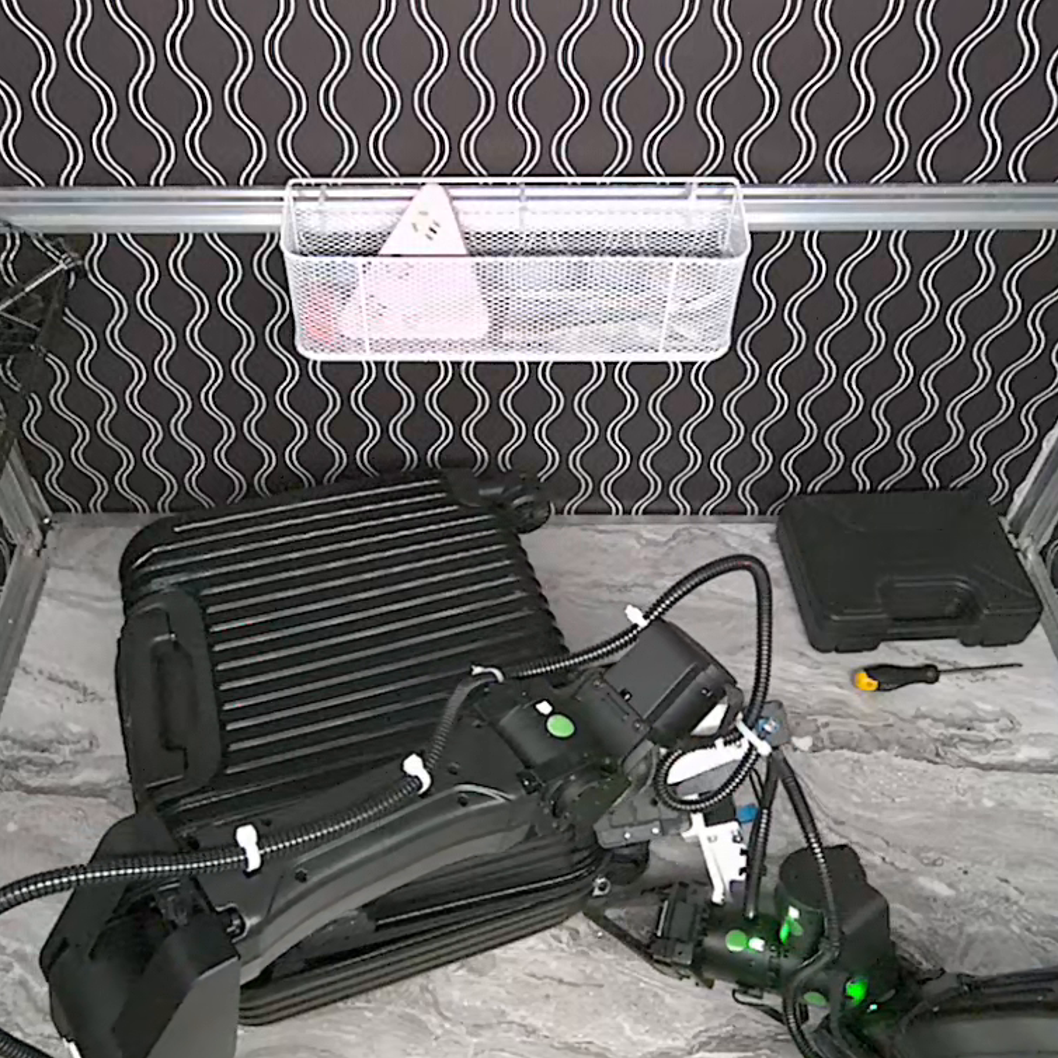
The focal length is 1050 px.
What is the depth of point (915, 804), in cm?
99.9
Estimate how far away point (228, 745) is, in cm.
80.3
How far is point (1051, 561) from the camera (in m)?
1.242
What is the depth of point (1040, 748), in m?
1.040
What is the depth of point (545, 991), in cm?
88.4
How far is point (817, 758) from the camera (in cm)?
102.9
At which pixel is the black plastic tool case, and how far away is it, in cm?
(929, 564), 109.8 cm
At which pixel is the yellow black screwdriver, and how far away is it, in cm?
(876, 678), 106.3 cm
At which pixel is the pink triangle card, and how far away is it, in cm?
(424, 285), 87.5 cm
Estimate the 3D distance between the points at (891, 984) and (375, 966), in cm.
37.6
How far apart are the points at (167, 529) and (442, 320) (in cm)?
30.3
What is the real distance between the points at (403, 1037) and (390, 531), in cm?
42.9
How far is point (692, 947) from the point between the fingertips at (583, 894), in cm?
10.8
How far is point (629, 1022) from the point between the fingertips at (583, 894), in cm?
12.9
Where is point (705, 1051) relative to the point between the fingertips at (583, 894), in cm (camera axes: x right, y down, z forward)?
10.2, 13.3, 2.0
